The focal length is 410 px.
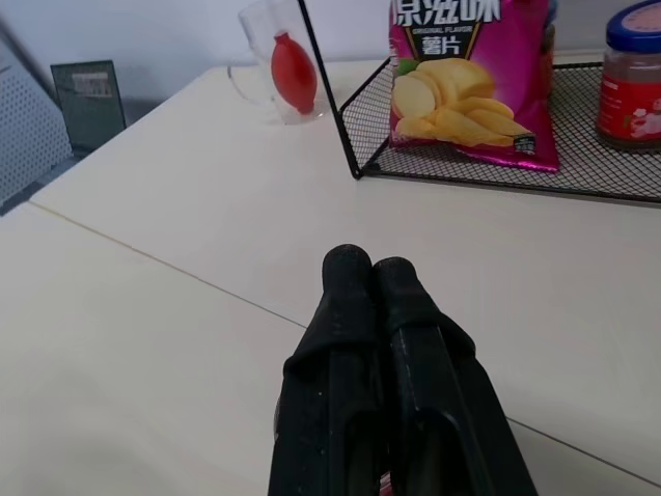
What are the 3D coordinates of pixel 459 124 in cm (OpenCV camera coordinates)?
(9.1, -8.8, 29.1)

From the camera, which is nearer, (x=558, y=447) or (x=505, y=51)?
(x=558, y=447)

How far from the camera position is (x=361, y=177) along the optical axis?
1.178ft

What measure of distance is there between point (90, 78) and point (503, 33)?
0.947 meters

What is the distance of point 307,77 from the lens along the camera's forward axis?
44.9 cm

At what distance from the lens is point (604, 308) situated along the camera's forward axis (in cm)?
21.1

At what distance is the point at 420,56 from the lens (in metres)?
0.272

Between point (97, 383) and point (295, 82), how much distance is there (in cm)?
34.5

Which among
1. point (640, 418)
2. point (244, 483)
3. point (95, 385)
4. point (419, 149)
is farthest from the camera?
point (419, 149)

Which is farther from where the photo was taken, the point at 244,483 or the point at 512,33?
the point at 512,33

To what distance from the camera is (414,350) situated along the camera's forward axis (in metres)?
0.065

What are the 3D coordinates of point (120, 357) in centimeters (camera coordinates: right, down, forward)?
(-15.1, 7.9, 29.1)

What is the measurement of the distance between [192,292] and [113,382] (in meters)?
0.082

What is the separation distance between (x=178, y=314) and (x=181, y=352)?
0.120 feet

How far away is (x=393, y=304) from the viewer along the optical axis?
77 millimetres

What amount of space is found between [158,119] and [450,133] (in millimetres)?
504

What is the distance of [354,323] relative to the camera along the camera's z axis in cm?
7.0

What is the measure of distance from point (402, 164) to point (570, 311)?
183 millimetres

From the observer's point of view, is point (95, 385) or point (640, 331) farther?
point (95, 385)

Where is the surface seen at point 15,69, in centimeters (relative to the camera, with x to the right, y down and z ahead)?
(-93.4, -53.1, 118.9)

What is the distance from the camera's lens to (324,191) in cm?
36.2

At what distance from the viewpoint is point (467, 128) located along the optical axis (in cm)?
29.4

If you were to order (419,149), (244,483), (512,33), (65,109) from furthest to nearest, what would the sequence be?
(65,109), (419,149), (512,33), (244,483)
